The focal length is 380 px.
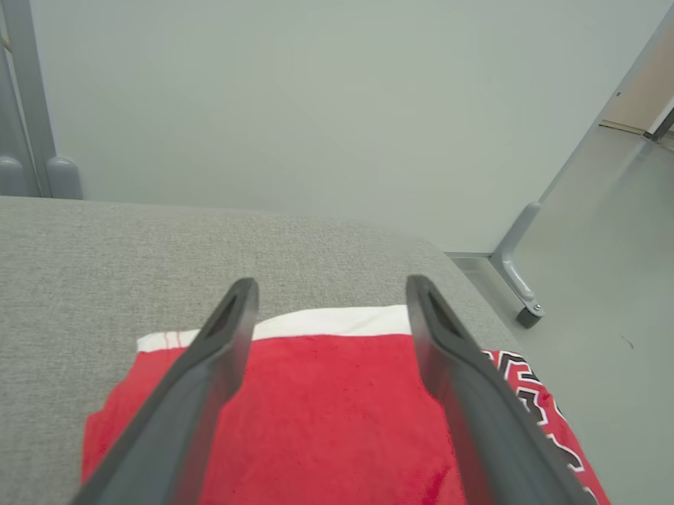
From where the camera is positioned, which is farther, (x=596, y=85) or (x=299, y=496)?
(x=596, y=85)

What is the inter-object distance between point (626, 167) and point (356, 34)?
2.53 metres

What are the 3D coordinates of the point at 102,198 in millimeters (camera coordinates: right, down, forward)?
(-378, -87, 584)

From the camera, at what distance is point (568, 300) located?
110.9cm

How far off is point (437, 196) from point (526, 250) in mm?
648

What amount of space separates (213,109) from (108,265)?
38.4 centimetres

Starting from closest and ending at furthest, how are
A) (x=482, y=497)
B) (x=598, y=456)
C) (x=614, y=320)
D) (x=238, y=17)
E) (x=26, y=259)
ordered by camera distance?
(x=482, y=497), (x=26, y=259), (x=238, y=17), (x=598, y=456), (x=614, y=320)

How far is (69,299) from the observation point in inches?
8.17

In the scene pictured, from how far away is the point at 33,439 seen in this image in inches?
5.84

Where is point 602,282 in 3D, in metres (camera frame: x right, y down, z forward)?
(0.867, 0.097, 1.240)

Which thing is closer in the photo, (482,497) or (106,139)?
(482,497)

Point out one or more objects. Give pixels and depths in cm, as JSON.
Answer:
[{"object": "folded red garment", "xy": [324, 418], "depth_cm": 13.6}, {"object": "floor", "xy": [652, 349], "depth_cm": 102.6}]

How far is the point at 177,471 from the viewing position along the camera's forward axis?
0.06m

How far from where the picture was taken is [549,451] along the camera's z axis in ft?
0.20

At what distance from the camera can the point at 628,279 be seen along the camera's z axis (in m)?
1.30

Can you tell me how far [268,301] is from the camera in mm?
252

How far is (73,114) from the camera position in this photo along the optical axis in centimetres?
49.5

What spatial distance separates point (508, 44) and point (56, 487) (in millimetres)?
762
